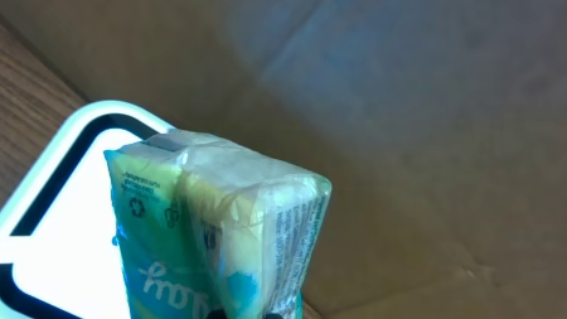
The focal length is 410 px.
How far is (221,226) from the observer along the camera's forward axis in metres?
0.078

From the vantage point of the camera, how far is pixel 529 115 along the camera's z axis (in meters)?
0.157

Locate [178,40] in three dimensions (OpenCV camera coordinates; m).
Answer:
(-0.056, -0.062, 0.216)

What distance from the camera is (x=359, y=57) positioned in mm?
177

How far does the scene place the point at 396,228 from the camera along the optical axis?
215mm

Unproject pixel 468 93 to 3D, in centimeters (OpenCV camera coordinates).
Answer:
(7.1, -2.5, 16.4)

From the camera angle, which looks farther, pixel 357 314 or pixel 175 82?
pixel 357 314

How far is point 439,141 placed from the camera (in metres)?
0.179

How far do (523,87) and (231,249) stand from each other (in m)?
0.130

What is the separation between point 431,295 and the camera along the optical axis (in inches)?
8.96

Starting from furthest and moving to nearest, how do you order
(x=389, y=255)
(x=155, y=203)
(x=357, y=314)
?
(x=357, y=314) → (x=389, y=255) → (x=155, y=203)

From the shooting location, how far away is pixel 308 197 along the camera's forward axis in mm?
90

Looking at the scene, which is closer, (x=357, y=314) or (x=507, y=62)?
(x=507, y=62)

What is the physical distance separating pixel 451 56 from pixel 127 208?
12.9 centimetres

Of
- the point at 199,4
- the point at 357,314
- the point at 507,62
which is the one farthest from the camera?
the point at 357,314

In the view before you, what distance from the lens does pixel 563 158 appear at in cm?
15.9

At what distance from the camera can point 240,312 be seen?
7.7cm

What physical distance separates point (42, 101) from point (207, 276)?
21.3 cm

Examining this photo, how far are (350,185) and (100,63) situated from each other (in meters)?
0.169

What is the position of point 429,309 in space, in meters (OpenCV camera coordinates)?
(0.083, 0.086, 0.233)

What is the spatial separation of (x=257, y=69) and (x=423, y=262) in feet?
0.433

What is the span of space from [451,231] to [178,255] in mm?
150

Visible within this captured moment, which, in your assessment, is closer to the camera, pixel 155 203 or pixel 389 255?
pixel 155 203
